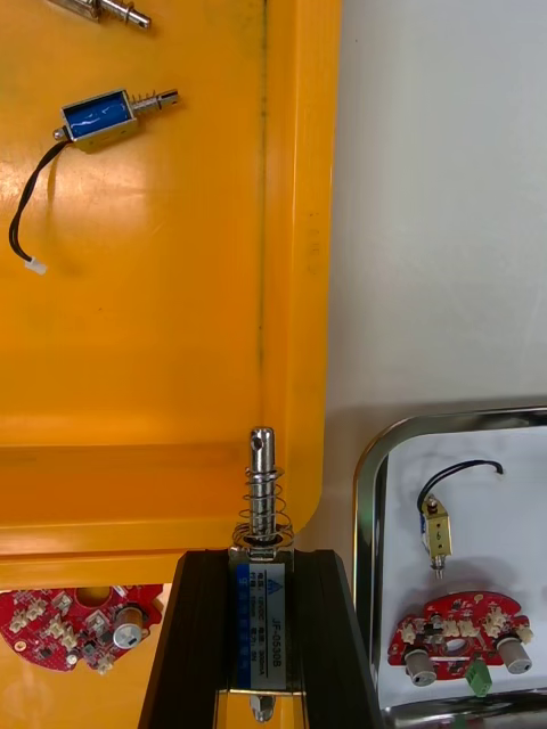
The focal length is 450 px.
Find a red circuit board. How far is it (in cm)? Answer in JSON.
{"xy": [450, 633], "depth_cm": 28.4}
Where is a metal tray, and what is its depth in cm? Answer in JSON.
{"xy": [370, 476], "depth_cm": 23.7}
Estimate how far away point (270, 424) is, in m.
0.231
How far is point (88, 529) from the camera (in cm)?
19.0
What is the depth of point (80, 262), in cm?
22.5
